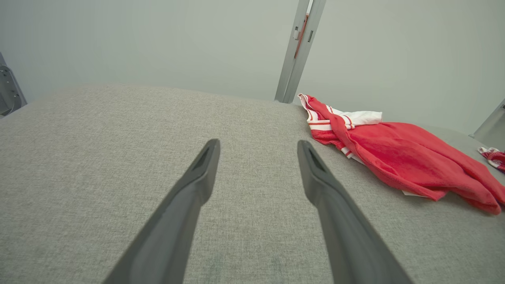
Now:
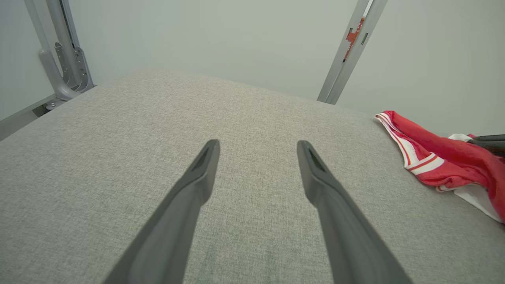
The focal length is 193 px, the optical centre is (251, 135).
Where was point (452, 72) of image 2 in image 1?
[392, 61]
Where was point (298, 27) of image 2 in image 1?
[245, 29]
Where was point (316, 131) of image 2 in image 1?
[264, 133]
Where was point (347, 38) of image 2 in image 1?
[294, 37]
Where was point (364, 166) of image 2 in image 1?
hidden
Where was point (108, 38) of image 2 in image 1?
[40, 53]
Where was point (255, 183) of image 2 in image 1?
hidden
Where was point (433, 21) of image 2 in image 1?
[370, 15]
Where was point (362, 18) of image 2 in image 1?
[306, 16]
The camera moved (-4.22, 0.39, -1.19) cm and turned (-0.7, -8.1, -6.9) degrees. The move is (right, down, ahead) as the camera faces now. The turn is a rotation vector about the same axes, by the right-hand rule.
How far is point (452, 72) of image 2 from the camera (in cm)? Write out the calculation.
In image 1: (392, 61)
Lens distortion: too large to triangulate
Depth ≈ 60.7 cm
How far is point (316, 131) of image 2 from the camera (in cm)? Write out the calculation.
In image 1: (264, 133)
Lens distortion: small
Corrected for the turn = (264, 133) rotated by (0.7, 8.1, 6.9) degrees = (292, 134)
Parallax in x = 292 − 316 = -24 px
Pixels from centre = 292 − 251 = 41 px
Depth = (focal length × move right − pixels from centre × move ahead) / parallax = (193 × (-4.22) − 41 × (-1.19)) / (-24) = (-814.46 − (-48.79)) / (-24) = -765.67 / (-24) = 31.9 cm
